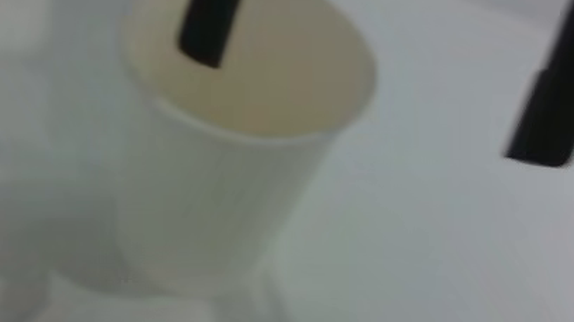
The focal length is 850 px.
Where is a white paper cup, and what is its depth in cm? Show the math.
Location: (225, 146)
Edges: (128, 129), (332, 138)
Span in the image = √((332 − 128)² + (138 − 129)²) = 204 px
Physical span ≈ 5.3 cm
Distance from the camera = focal length × physical span ÷ span in the image = 850 × 5.3 ÷ 204 = 22.1 cm
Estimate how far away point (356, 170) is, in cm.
32.1
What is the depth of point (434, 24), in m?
0.391
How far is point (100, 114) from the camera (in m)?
0.317
